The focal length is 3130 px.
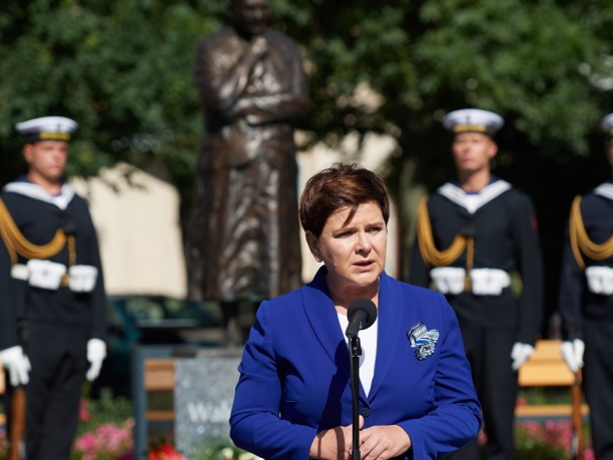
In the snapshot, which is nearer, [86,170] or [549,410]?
[549,410]

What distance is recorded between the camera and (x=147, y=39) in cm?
3945

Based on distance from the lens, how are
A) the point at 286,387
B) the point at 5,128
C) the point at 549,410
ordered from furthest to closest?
1. the point at 5,128
2. the point at 549,410
3. the point at 286,387

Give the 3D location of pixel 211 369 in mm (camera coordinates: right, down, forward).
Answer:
(-560, 824, 18507)

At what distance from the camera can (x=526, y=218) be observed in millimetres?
18833

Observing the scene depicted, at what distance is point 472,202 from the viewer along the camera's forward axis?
1884cm

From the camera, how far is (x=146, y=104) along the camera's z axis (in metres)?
39.5

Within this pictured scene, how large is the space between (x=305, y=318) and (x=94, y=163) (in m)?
29.2

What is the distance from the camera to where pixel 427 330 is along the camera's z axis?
923 centimetres

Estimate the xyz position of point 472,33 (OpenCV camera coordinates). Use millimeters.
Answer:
(2084, -2468, 39293)

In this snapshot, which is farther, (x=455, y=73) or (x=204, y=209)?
(x=455, y=73)

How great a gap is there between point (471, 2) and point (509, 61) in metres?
2.35

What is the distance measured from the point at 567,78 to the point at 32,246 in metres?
21.1

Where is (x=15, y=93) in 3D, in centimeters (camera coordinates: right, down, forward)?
(-343, -160, 3684)

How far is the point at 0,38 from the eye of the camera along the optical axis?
37438 mm

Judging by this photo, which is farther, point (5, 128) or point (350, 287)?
point (5, 128)

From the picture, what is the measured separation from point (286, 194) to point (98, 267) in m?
1.42

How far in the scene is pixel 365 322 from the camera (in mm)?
8601

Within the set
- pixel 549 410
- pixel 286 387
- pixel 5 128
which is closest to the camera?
pixel 286 387

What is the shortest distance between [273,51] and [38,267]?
7.25 ft

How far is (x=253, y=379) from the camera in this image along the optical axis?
30.1ft

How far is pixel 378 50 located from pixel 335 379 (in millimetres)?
31763

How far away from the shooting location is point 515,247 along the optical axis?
18.9 metres
